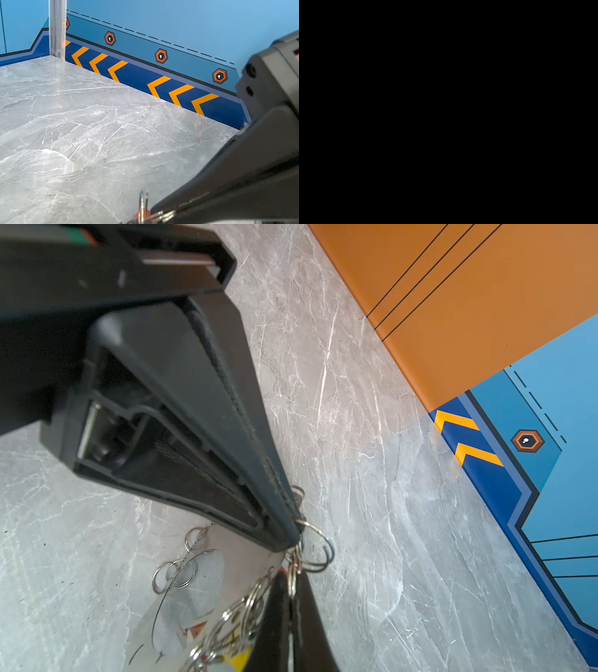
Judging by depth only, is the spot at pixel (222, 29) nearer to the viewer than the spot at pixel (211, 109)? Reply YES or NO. YES.
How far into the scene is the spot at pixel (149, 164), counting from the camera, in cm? About 39.0 centimetres.
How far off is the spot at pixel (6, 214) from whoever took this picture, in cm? About 25.0 centimetres.
